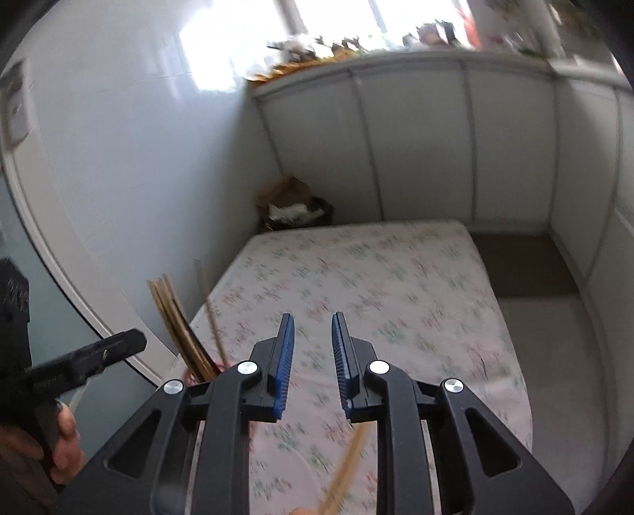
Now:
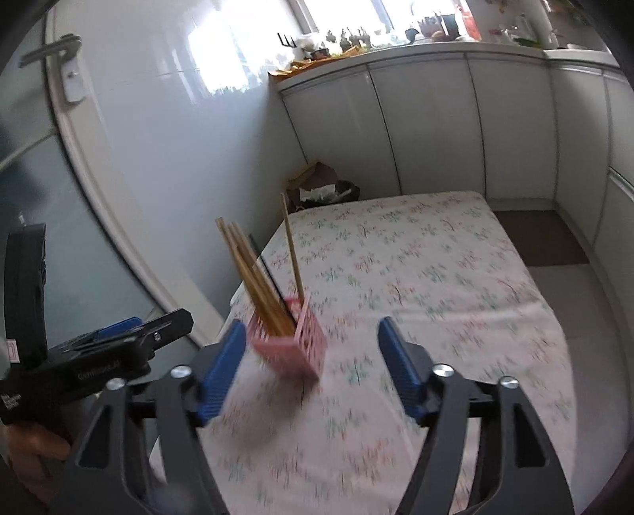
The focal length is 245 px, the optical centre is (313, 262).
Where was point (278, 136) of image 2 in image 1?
[252, 147]
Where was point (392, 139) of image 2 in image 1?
[374, 153]
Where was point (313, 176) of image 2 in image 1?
[285, 191]
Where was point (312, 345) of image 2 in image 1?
hidden
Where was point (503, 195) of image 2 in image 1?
[492, 217]
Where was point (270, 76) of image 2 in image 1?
[247, 81]
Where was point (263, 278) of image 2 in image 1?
[190, 341]
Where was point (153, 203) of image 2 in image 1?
[107, 231]
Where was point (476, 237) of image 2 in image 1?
[450, 286]
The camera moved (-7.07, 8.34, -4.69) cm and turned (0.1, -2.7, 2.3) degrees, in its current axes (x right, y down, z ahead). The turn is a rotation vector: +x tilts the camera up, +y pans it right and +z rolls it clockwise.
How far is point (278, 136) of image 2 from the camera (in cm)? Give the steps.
Same point in image 1: (252, 147)
Lens distortion: too large to triangulate
Depth ≈ 89.6 cm
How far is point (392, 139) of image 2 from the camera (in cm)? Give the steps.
Same point in image 1: (374, 153)
Lens distortion: too large to triangulate
Depth ≈ 87.6 cm
